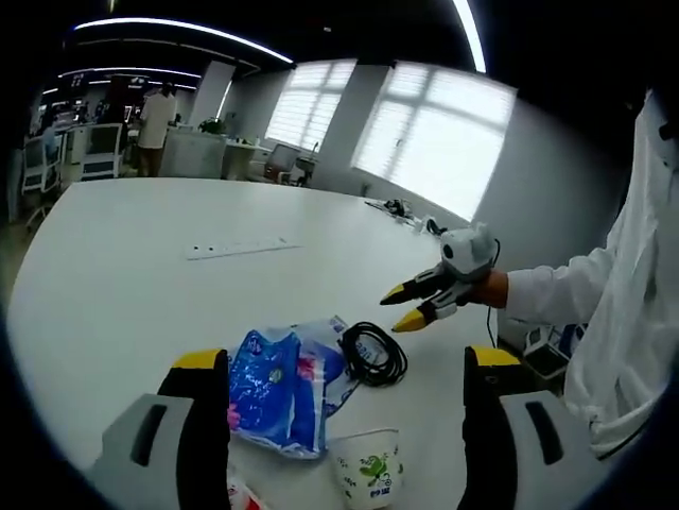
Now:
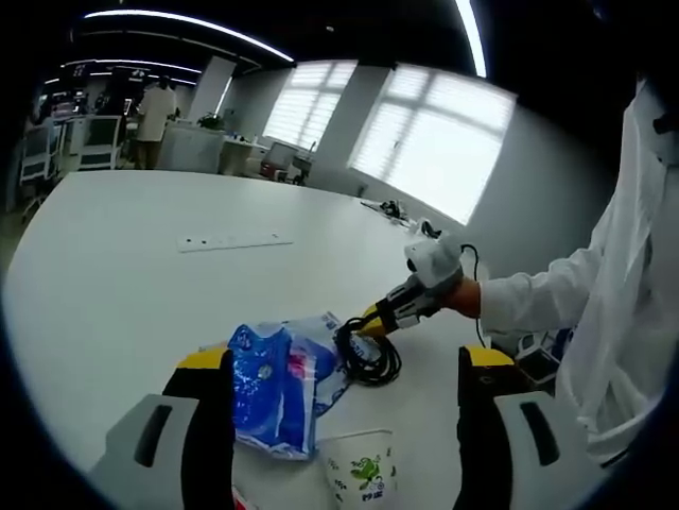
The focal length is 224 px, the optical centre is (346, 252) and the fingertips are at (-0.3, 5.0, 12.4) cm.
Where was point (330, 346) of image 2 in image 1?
[337, 349]
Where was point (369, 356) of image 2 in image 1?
[376, 358]
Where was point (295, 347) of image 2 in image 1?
[304, 351]
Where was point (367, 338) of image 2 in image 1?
[374, 340]
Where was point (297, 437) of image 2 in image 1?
[308, 437]
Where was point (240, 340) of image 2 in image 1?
[250, 345]
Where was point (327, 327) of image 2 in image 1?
[334, 330]
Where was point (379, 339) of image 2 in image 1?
[386, 341]
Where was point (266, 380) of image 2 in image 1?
[277, 383]
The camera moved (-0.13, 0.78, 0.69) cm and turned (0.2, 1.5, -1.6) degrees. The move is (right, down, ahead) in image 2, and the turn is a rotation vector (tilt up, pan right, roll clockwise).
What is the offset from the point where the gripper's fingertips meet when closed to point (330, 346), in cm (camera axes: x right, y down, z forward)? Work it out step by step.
Same point in image 1: (337, 349)
Lens distortion: small
Without the rotation = (337, 349) rotated by (-0.2, -1.5, 1.6) degrees = (328, 350)
Shift in y = 350 - 346 = 4 px, too small to triangulate
Depth ≈ 29.5 cm
Right of the camera ≈ -2.2 cm
Down from the camera ≈ 13.2 cm
Offset = (right, down, depth) - fingertips = (-2.2, 13.2, 29.5) - (-0.3, 5.0, 12.4) = (-1.9, 8.2, 17.1) cm
If I closed now, would that point be between the fingertips? no
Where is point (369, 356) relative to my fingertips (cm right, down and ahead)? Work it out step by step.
Same point in image 1: (376, 358)
Lens distortion: small
Without the rotation = (376, 358) rotated by (-0.2, -1.5, 1.6) degrees = (367, 359)
Shift in y = 359 - 356 = 3 px, too small to triangulate
Depth ≈ 29.8 cm
Right of the camera ≈ 3.4 cm
Down from the camera ≈ 15.0 cm
Offset = (right, down, depth) - fingertips = (3.4, 15.0, 29.8) - (-0.3, 5.0, 12.4) = (3.7, 10.0, 17.4) cm
If I closed now, would that point be between the fingertips? no
